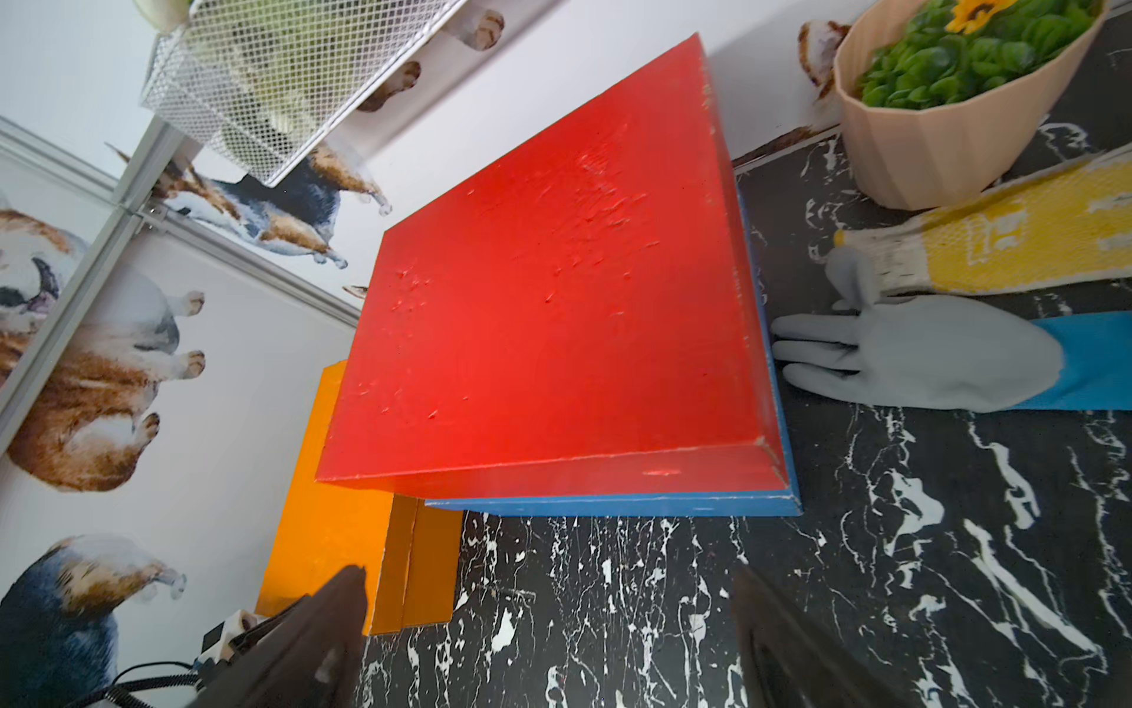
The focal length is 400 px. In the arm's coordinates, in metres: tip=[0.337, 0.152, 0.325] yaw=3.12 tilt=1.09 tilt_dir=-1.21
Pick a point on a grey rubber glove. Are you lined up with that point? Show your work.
Grey rubber glove: at (945, 352)
Going straight down, the gripper lands at: (673, 588)
Gap right in the image ≈ 0.149 m
Gap up in the image ≈ 0.145 m
Image right, in the arm's axes = (cos(yaw), sin(yaw)) = (cos(3.12), sin(3.12)) = (-1.000, 0.022)
Image up, in the arm's axes = (-sin(yaw), cos(yaw)) = (-0.022, -1.000)
Move = gap right · image right + gap up · image up = 0.149 · (-1.000, 0.022) + 0.145 · (-0.022, -1.000) = (-0.152, -0.142) m
New position = tip + move = (0.337, 0.152) + (-0.152, -0.142) = (0.185, 0.010) m
Length of the move = √((-0.152)² + (-0.142)²) = 0.208 m
Lined up (within 0.02 m)? 0.208 ≥ 0.02, so no
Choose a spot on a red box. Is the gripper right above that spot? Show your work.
Red box: at (560, 355)
Going straight down, the gripper lands at: (673, 588)
Gap right in the image ≈ -0.049 m
Gap up in the image ≈ 0.108 m
Image right, in the arm's axes = (cos(yaw), sin(yaw)) = (cos(3.12), sin(3.12)) = (-1.000, 0.022)
Image up, in the arm's axes = (-sin(yaw), cos(yaw)) = (-0.022, -1.000)
Move = gap right · image right + gap up · image up = -0.049 · (-1.000, 0.022) + 0.108 · (-0.022, -1.000) = (0.047, -0.109) m
New position = tip + move = (0.337, 0.152) + (0.047, -0.109) = (0.384, 0.043) m
Length of the move = √(0.047² + (-0.109)²) = 0.119 m
Lined up (within 0.02 m)? 0.119 ≥ 0.02, so no
